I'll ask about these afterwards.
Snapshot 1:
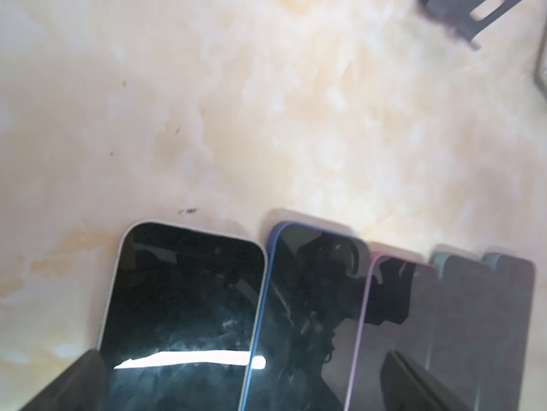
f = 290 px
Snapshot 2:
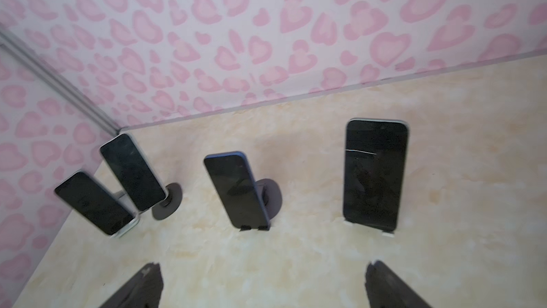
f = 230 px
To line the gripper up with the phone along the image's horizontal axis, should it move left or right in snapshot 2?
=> right
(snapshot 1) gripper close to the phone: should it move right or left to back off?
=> right
